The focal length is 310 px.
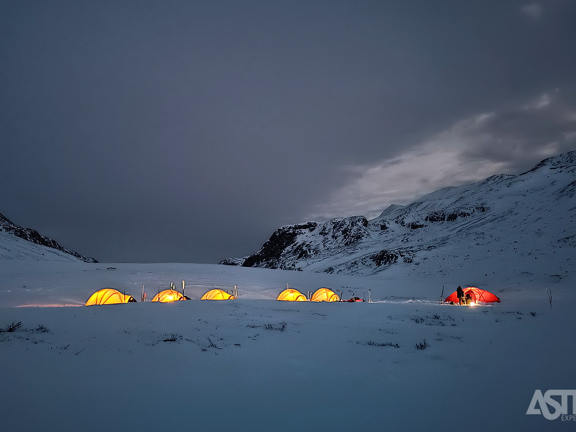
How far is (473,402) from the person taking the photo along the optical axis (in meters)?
5.59

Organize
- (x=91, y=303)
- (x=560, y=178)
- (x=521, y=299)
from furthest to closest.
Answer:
(x=560, y=178), (x=521, y=299), (x=91, y=303)

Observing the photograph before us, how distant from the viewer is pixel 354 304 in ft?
63.2

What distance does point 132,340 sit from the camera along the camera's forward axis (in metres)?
8.34

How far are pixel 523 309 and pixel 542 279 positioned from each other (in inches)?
902

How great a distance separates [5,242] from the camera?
61.9 metres

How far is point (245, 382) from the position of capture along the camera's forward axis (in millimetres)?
6013

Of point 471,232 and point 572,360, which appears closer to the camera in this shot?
point 572,360

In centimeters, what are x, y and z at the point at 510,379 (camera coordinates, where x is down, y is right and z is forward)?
(334, 447, 659)

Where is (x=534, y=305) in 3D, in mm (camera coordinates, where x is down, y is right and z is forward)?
(5514, 14996, 20025)

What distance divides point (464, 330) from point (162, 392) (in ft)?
34.5

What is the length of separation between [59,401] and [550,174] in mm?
108532

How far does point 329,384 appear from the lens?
616cm

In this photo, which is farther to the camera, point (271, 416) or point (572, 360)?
point (572, 360)

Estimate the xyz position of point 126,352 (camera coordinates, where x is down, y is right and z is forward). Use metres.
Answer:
(3.39, -4.05, 7.26)

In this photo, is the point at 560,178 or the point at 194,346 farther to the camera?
the point at 560,178

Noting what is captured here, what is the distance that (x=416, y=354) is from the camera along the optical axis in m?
8.32

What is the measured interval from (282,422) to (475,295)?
24.8 meters

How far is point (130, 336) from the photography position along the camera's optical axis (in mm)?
8738

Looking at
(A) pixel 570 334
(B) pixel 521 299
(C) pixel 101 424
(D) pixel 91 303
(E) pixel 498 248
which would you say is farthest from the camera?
(E) pixel 498 248

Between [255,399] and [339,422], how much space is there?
1.47m

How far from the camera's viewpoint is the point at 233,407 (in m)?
4.98

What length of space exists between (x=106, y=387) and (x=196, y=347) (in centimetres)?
273
